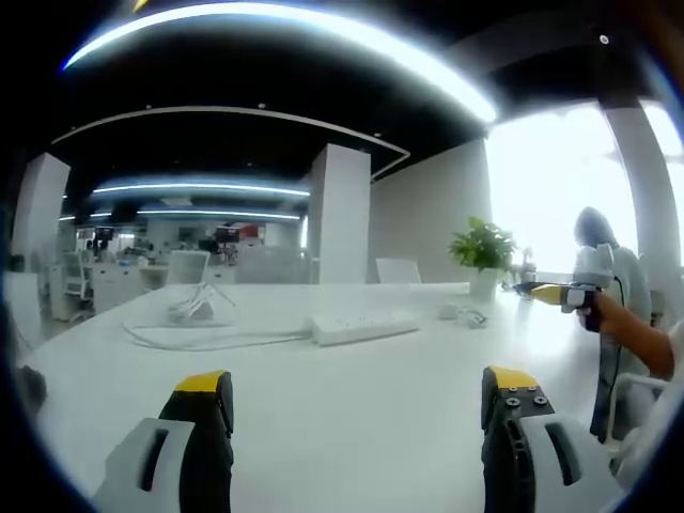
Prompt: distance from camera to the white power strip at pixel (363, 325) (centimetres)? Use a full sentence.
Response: The camera is separated from the white power strip at pixel (363, 325) by 32.6 centimetres.

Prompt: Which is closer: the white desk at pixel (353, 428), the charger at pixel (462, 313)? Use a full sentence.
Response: Of the white desk at pixel (353, 428) and the charger at pixel (462, 313), the shallower in depth is the white desk.

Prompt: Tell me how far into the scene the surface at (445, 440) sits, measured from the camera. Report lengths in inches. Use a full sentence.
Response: Looking through the camera, the surface at (445, 440) is about 4.2 inches away.

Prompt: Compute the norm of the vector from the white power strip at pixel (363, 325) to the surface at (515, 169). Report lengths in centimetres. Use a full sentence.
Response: The segment joining the white power strip at pixel (363, 325) and the surface at (515, 169) has a length of 206.3 centimetres.

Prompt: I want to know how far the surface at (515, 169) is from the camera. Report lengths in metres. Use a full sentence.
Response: Looking through the camera, the surface at (515, 169) is about 1.487 metres away.

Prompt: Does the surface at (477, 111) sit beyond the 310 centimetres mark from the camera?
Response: No.

